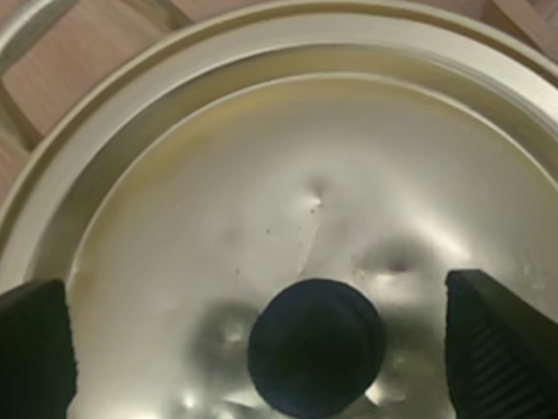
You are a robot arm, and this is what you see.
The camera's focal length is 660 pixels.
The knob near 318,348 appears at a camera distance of 0.129 m.
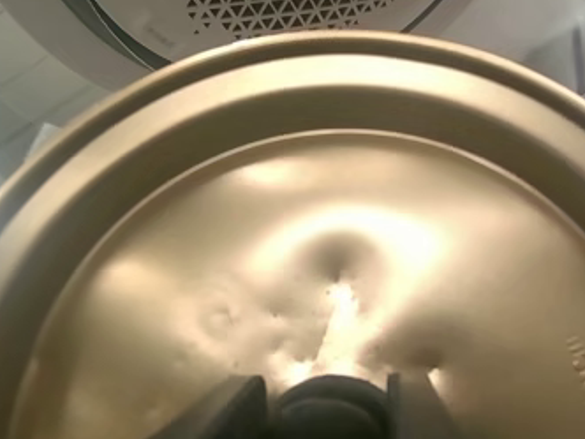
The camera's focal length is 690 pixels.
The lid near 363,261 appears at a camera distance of 0.151 m.
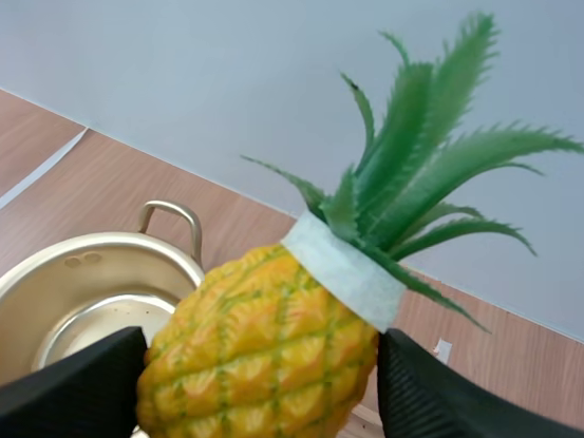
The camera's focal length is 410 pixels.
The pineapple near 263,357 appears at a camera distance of 0.090 m.
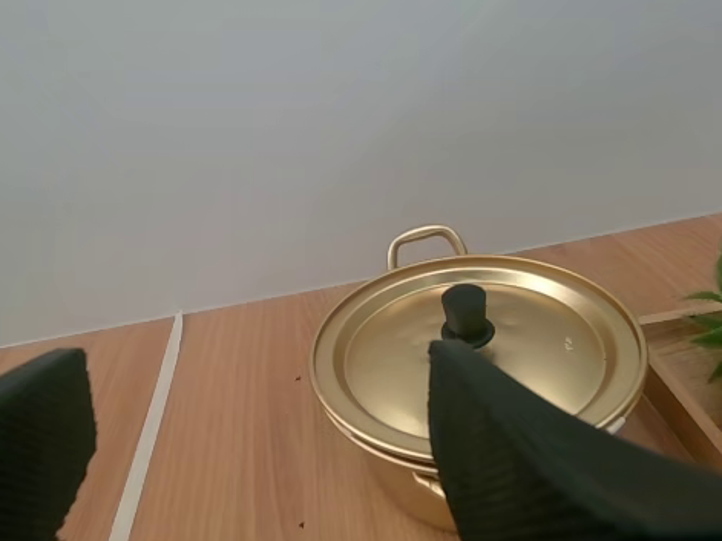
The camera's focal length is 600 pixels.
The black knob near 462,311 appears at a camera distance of 0.306 m.
